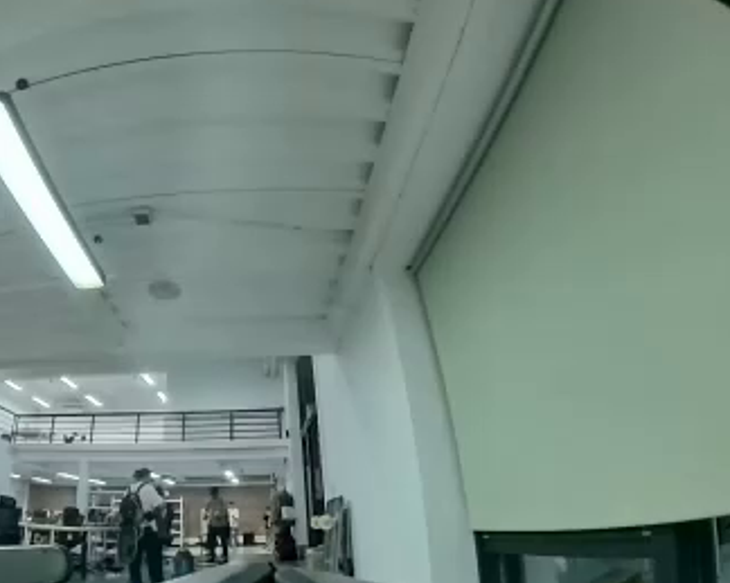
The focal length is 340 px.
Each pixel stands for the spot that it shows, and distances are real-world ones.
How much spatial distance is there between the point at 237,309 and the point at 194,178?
117.6 cm

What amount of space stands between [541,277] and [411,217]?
2.487 feet

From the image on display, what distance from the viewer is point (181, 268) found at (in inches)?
77.76

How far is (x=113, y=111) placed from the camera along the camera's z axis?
1143 mm

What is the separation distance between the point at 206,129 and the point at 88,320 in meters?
1.785

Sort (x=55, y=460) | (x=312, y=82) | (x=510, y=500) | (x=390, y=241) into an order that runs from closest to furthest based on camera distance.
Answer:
(x=510, y=500)
(x=312, y=82)
(x=390, y=241)
(x=55, y=460)

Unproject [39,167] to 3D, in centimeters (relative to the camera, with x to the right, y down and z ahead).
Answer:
(-110.3, -55.0, 91.1)

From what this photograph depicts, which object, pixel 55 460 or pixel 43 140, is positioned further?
pixel 55 460

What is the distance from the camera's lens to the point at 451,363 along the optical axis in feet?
5.170

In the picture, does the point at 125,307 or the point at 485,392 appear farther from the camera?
the point at 125,307

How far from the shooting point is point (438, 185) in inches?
61.49

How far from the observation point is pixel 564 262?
102.1 cm

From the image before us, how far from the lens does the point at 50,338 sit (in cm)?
202.8

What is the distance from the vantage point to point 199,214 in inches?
66.54

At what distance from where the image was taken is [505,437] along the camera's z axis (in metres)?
1.171

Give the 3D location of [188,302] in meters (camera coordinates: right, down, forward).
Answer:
(-1.253, 0.030, 2.260)

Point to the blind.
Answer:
(692, 277)

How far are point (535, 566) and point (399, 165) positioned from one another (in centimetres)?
184.6
